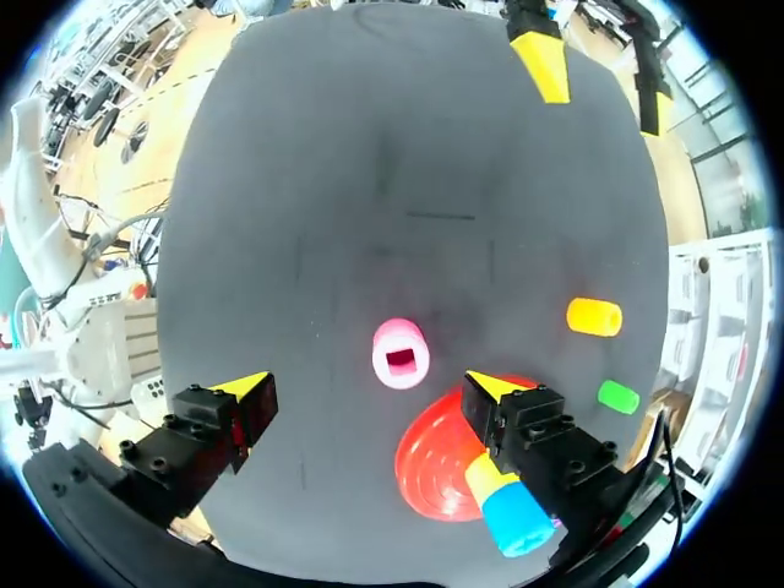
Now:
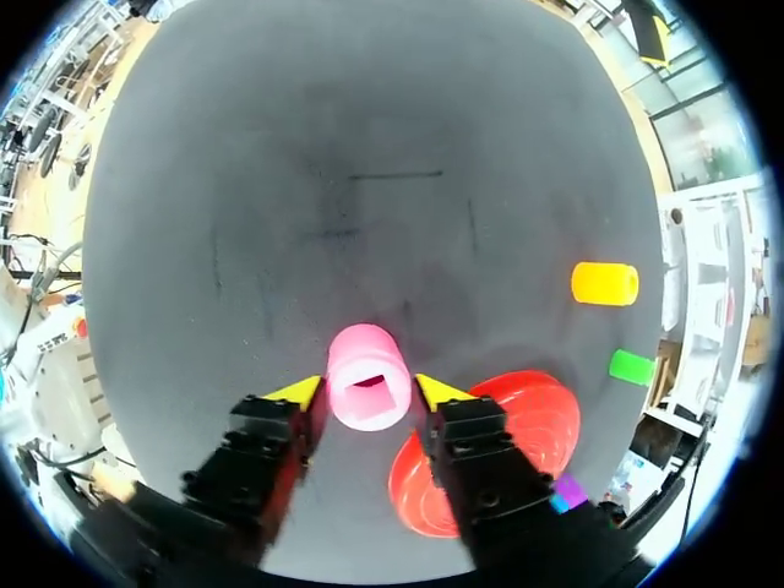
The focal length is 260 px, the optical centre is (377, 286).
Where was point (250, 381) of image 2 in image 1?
[305, 354]
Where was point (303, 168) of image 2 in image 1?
[372, 199]
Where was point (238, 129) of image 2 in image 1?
[320, 156]
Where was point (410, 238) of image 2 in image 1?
[445, 263]
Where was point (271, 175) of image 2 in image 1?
[346, 200]
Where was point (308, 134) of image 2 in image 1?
[377, 172]
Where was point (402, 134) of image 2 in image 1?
[448, 182]
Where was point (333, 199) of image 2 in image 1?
[392, 227]
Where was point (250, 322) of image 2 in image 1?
[315, 308]
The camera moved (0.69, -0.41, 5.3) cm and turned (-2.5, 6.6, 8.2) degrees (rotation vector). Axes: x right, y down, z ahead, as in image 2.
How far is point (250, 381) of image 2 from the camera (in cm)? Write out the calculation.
Same point in image 1: (305, 354)
Lens distortion: too large to triangulate
Estimated depth ≈ 14.2 cm
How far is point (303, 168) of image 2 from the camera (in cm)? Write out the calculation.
Same point in image 1: (372, 199)
Lens distortion: too large to triangulate
Estimated depth ≈ 13.6 cm
